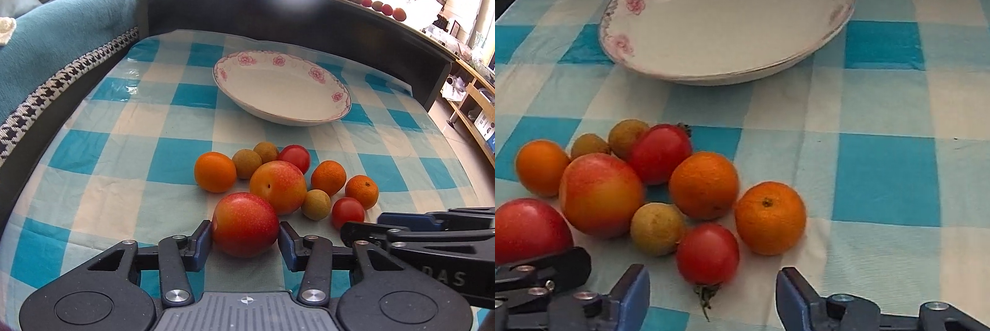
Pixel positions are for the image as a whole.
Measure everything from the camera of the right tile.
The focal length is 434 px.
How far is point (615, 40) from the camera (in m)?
0.295
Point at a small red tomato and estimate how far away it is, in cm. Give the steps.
Position in the image: (708, 254)
Edges: (686, 280), (730, 231)
Size in the image = sqrt((730 - 686)^2 + (280 - 231)^2) = 66 px
Physical size: about 3.0 cm
Distance from the camera = focal length * physical size / size in the image = 434 * 3.0 / 66 = 19.7 cm
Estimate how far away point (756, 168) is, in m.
0.236
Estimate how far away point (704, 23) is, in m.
0.319
